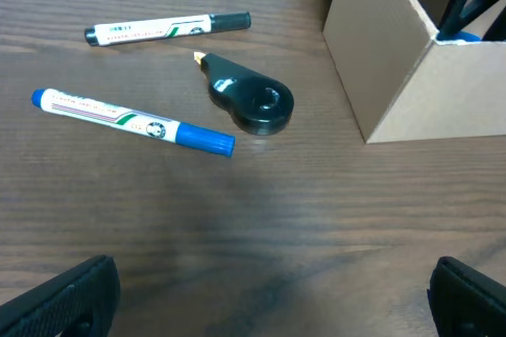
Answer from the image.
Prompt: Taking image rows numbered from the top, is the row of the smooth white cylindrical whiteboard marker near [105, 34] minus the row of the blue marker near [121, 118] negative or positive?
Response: negative

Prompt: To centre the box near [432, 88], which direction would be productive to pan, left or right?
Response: right

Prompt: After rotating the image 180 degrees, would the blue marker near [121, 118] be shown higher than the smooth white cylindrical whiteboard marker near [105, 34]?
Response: yes

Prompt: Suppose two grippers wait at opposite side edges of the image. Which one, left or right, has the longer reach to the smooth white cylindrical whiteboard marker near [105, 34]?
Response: right

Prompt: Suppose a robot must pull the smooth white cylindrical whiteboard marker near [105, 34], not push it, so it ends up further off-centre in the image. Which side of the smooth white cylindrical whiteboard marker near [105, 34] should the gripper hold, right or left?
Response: left

